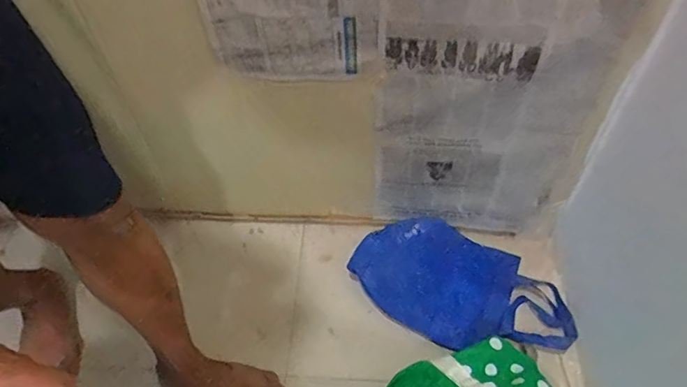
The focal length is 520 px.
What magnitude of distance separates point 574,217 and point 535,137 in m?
0.199

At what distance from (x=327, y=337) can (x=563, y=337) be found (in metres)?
0.401

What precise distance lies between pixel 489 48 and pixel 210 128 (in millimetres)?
451

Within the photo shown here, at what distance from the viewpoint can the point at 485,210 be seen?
94.4 cm

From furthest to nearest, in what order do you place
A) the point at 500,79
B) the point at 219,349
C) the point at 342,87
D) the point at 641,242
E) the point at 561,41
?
1. the point at 219,349
2. the point at 641,242
3. the point at 342,87
4. the point at 500,79
5. the point at 561,41

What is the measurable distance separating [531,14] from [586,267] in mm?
511

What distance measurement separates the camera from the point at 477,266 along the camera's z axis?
95.6 cm

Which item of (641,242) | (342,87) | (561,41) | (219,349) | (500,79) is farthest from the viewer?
(219,349)

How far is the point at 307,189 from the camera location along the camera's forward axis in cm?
96.8

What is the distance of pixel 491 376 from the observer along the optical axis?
29.33 inches

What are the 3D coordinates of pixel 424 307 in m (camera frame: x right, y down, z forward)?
(0.141, 0.199, 0.910)

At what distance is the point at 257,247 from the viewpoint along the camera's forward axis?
102.4 cm

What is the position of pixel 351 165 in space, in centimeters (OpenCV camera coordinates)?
(1.4, -4.8, 89.7)

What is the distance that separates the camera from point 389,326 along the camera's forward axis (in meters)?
0.916

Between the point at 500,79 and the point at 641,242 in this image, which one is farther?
the point at 641,242

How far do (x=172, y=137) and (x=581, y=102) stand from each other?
0.632 m

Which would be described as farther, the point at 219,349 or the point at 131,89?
the point at 219,349

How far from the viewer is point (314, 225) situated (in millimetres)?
1035

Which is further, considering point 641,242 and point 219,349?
point 219,349

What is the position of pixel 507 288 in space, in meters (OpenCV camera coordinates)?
(0.296, 0.171, 0.938)

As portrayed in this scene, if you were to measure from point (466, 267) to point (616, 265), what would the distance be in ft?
0.819

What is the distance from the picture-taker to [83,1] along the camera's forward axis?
0.662 metres

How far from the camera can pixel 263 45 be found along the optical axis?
69.6cm
